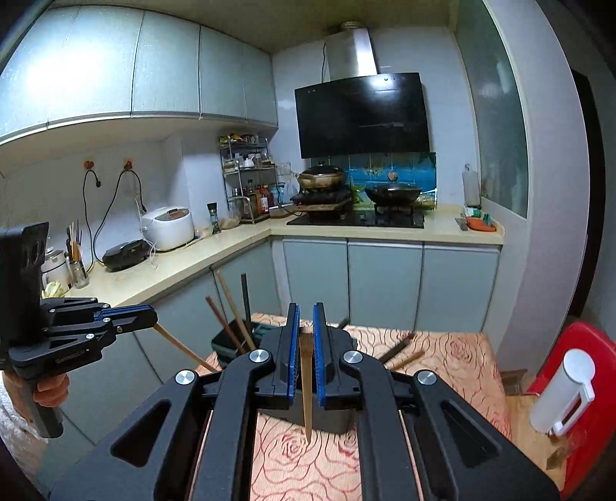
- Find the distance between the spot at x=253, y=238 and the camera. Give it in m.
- 1.170m
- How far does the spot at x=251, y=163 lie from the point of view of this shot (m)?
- 1.469m
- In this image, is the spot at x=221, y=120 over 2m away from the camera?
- No
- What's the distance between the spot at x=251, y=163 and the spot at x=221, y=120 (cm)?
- 37.7cm
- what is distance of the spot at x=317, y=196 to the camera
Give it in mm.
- 1291mm
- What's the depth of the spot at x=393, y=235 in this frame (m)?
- 1.018m
